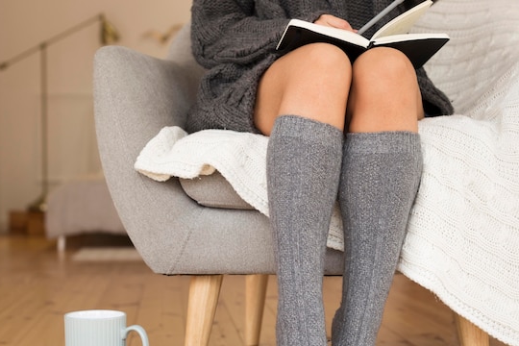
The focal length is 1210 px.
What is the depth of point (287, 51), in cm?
172.5
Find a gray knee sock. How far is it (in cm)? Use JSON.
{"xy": [302, 265], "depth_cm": 157.0}
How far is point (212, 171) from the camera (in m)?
1.71
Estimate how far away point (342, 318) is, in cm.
163.9
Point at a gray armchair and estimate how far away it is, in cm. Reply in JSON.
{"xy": [189, 218], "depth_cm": 177.1}
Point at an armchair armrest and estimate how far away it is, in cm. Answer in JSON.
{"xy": [125, 136], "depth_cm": 179.7}
